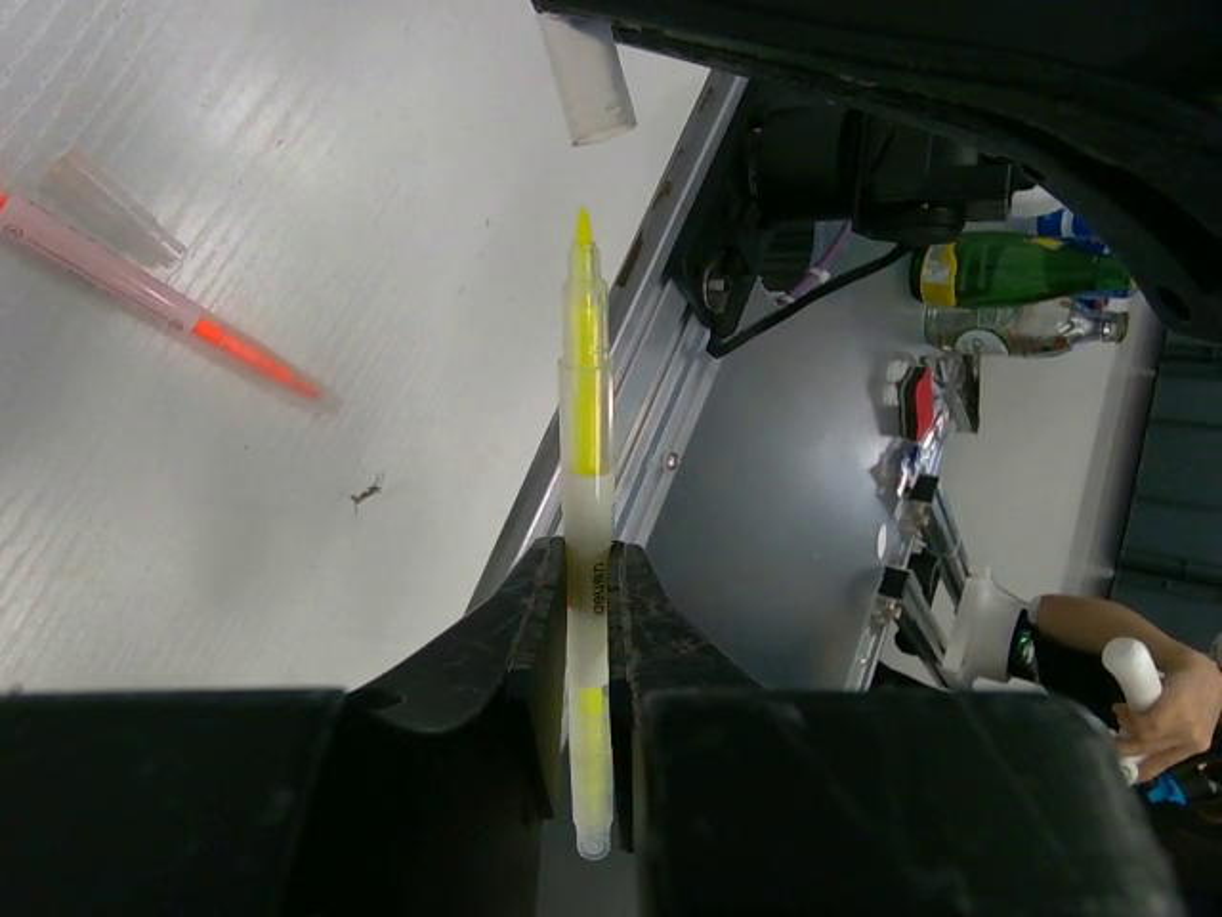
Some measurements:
- How far should the jaws open to grab the small cap at x=83, y=191? Reply in plain English.
- About 1.4 cm.
- What distance is the small cap at x=83, y=191 from the camera at? Reply in plain English.
- The small cap at x=83, y=191 sits about 18.6 cm away.
